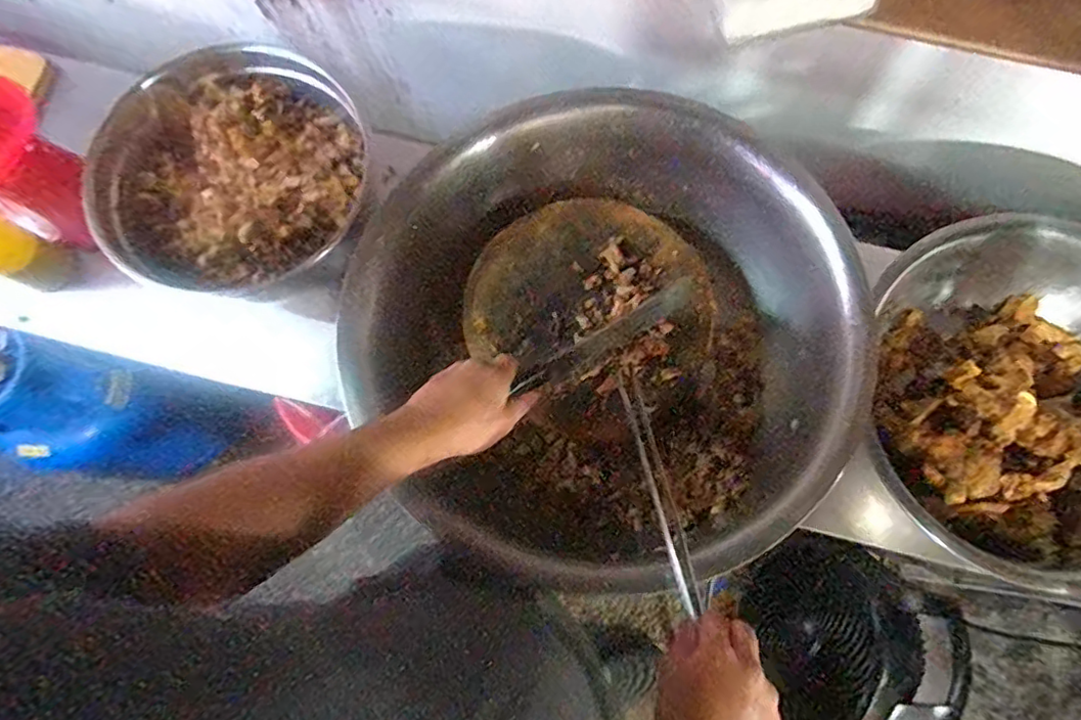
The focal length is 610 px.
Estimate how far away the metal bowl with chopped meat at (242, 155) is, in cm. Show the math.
Endpoints: (82, 173), (367, 173)
True size ≈ 33.7 cm
Size in the image = 367 − 82 = 285 px
Depth = focal length × true size / size in the image = 610 × 33.7 / 285 = 72.1 cm
